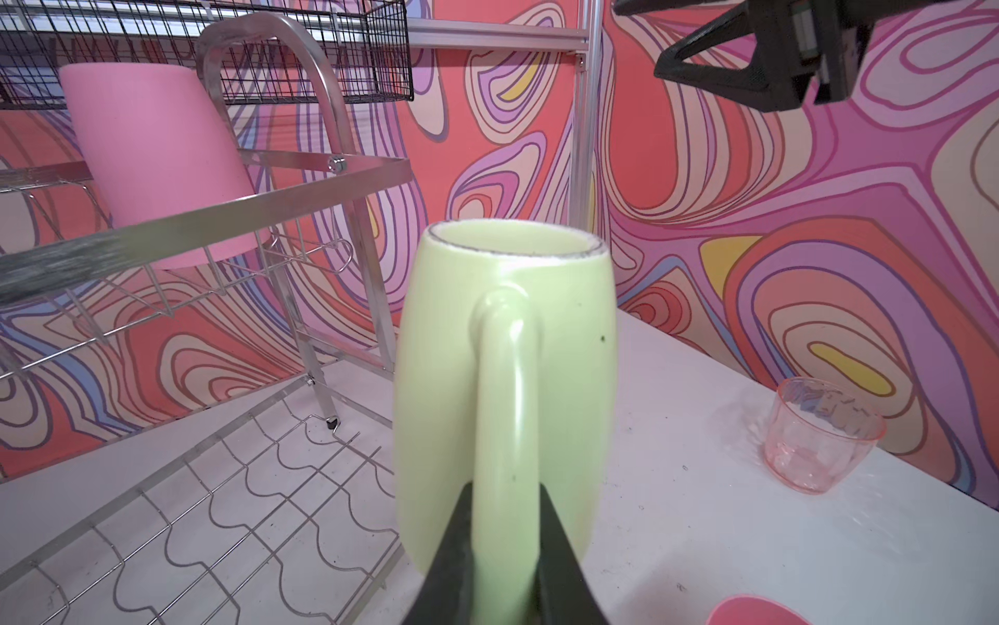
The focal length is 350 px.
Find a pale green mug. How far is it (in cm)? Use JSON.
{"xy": [508, 335], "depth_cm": 7.9}
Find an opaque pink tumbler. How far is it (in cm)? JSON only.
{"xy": [154, 137], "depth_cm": 19.6}
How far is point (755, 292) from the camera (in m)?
0.54
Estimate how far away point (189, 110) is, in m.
0.21
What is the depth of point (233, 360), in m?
0.56
